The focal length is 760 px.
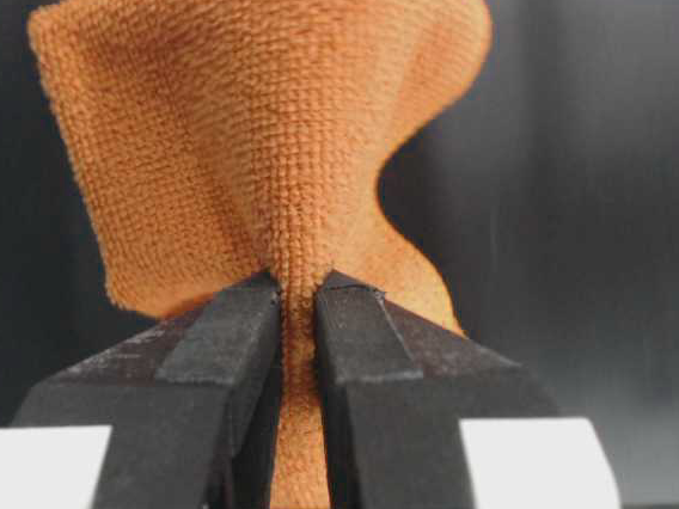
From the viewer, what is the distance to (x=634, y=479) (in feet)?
1.172

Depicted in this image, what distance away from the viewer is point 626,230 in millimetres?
345

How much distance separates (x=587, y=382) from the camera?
353 millimetres

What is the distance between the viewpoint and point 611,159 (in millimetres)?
341

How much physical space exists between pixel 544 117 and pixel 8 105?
23.7 centimetres

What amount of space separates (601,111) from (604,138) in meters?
0.012

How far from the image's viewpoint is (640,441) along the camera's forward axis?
356 mm

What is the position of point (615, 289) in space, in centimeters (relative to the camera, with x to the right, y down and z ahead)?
(12.4, 1.6, 34.8)

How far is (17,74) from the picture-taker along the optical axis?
12.99 inches

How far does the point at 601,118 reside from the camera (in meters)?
0.338

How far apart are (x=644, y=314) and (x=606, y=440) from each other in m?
0.061

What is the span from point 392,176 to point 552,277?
0.086 meters

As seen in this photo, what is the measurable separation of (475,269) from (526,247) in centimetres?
2.5

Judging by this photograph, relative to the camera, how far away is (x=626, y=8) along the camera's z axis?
332 mm

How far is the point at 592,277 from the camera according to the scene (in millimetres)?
347

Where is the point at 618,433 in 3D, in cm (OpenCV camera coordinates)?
(12.9, 8.3, 35.5)

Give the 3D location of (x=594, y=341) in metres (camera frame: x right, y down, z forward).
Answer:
(0.116, 0.039, 0.350)
